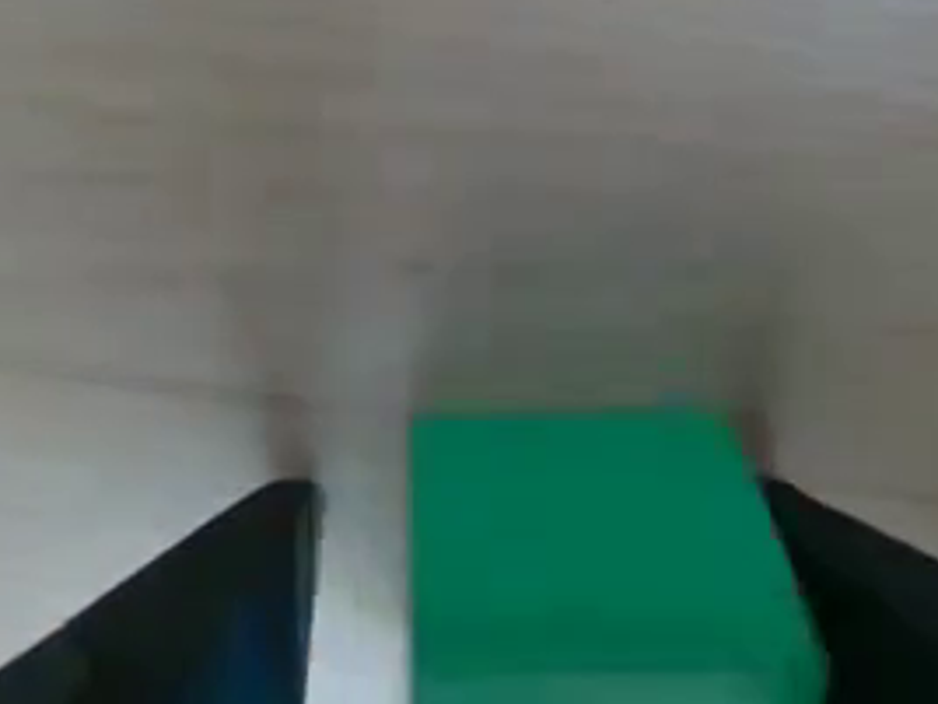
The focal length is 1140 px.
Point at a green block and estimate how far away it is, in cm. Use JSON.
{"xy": [582, 646], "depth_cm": 8.2}
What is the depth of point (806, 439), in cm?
11.1
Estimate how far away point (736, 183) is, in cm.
9.6
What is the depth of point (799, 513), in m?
0.096
